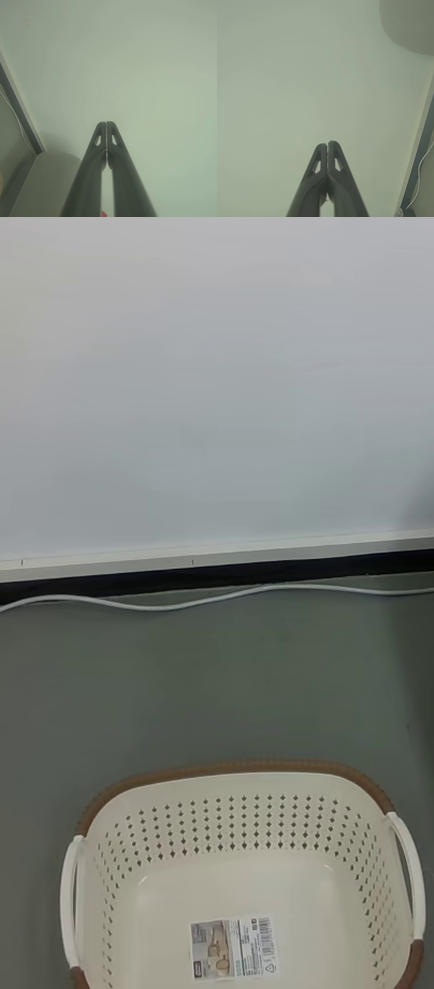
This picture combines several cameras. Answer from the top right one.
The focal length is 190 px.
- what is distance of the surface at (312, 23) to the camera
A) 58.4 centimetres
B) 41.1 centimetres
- A
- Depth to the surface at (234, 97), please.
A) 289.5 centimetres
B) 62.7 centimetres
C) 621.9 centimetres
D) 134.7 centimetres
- B
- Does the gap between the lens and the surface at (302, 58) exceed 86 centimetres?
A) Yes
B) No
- B
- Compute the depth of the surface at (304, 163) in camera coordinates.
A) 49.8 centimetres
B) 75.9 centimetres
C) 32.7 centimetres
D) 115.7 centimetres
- B
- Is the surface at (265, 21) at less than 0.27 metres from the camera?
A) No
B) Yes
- A
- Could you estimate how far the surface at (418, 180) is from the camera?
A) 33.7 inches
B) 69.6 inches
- A
